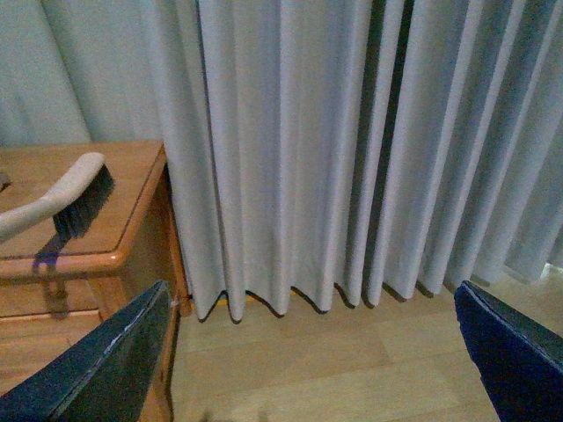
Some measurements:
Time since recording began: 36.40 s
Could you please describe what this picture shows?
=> A brush with a pale handle and dark bristles lies on a brown wooden cabinet beside a long pale grey curtain, with a light brown floor below and dark gripper fingers at the lower edges.
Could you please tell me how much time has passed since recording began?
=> 36.40 s have passed since recording began.
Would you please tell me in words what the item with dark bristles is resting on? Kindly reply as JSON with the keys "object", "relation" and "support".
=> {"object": "brush", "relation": "on", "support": "wooden cabinet"}
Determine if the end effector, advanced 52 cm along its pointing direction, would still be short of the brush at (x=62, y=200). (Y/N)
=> N.
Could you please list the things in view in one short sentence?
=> I can see a brush, a wooden cabinet, a grey curtain, the floor and two dark gripper fingers.
